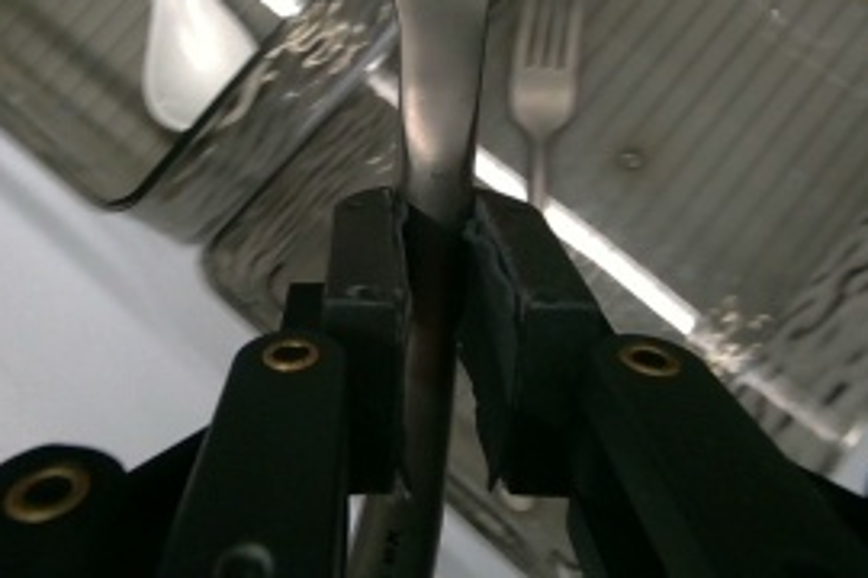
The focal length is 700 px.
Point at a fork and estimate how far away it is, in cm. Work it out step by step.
Pixel: (548, 56)
Endpoints: (509, 78), (576, 85)
Size in pixels = sqrt((576 - 509)^2 + (85 - 78)^2) = 67 px
True size: about 2.5 cm
Depth = focal length * true size / size in pixels = 700 * 2.5 / 67 = 26.1 cm
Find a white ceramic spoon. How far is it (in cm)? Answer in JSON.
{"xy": [200, 46], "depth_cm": 26.2}
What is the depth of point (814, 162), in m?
0.254
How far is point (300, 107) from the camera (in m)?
0.202
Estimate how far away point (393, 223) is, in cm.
9.3
